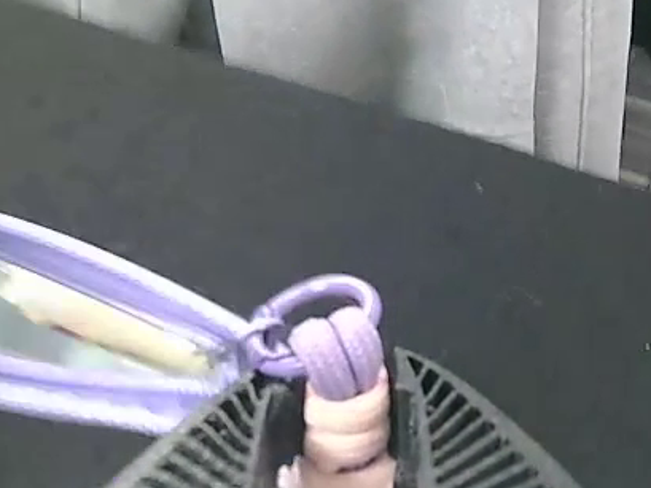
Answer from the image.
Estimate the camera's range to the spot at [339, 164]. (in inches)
16.7in.
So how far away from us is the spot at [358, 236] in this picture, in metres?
0.396m.
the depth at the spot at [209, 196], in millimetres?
415mm.
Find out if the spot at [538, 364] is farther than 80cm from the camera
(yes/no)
No.
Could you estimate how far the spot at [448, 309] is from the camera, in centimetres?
36.8cm.
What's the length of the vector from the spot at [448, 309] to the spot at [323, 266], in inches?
2.7in.
